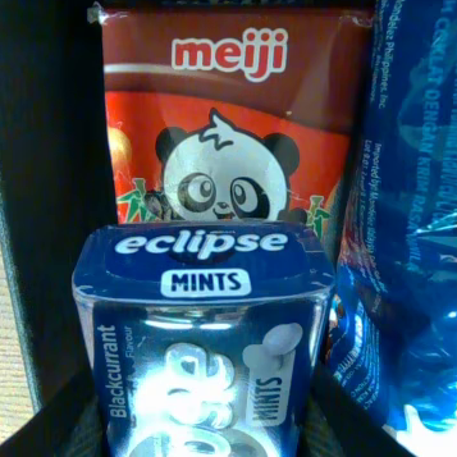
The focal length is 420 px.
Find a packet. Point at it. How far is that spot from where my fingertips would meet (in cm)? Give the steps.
Where the fingertips would meet: pixel (196, 374), depth ≈ 9.5 cm
Packet: pixel (204, 295), depth ≈ 6.0 cm
Ahead = object depth - fingertip depth = 6.0 - 9.5 = -3.5 cm
Right of the fingertips ≈ 0.1 cm
Down from the fingertips ≈ -2.4 cm
Straight-line distance = √(ahead² + right² + down²) = √((-3.5)² + 0.1² + (-2.4)²) = 4.2 cm
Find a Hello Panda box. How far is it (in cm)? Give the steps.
Pixel: (232, 78)
Opposite edges: (108, 118), (353, 122)
Span in the image = √((353 - 108)² + (122 - 118)²) = 245 px
True span ≈ 5.2 cm
Distance from the camera = focal length × true span / span in the image = 420 × 5.2 / 245 = 8.9 cm
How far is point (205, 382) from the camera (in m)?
0.065
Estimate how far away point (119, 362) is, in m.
0.065
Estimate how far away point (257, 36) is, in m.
0.080
